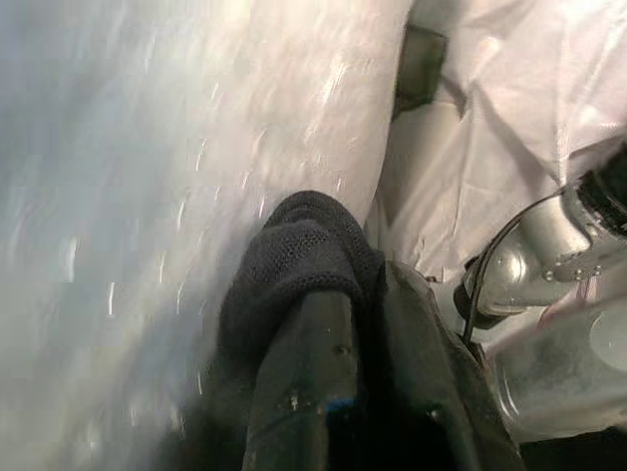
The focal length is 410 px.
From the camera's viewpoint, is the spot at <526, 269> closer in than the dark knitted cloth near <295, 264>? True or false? False
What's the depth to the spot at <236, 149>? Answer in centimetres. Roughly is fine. About 10 cm.
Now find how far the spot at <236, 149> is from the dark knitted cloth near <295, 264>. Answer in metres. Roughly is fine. Close to 0.03 m.
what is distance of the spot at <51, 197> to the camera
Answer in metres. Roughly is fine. About 0.06 m.
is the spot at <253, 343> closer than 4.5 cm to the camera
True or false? False
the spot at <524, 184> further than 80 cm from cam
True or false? False
